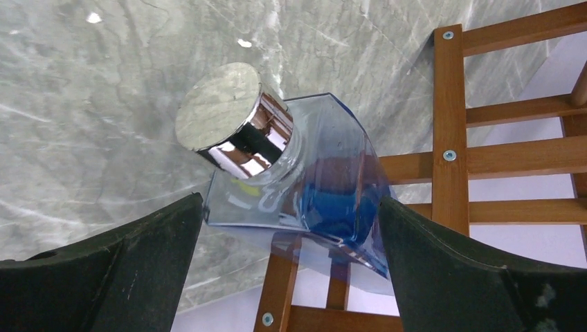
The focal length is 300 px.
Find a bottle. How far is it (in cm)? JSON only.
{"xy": [298, 183], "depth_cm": 10.9}
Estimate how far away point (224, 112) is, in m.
0.090
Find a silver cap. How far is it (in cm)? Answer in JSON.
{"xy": [233, 120], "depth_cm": 8.7}
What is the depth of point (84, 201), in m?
0.167
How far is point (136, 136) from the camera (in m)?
0.161
